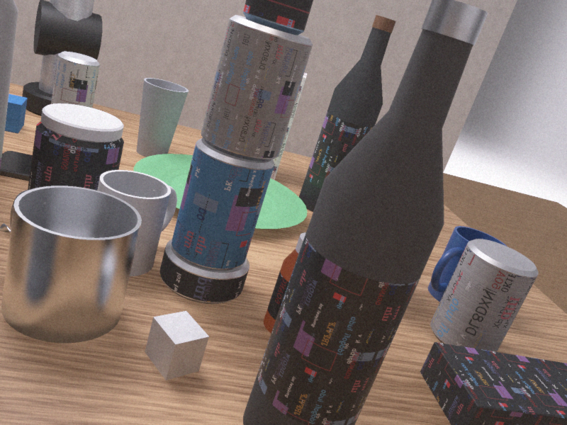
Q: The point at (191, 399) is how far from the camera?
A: 0.38m
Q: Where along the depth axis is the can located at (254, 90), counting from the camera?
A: 0.43m
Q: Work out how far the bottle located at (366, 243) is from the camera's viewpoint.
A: 0.29m
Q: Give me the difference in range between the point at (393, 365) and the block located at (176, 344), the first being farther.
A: 0.12m
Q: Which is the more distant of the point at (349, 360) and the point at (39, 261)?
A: the point at (39, 261)
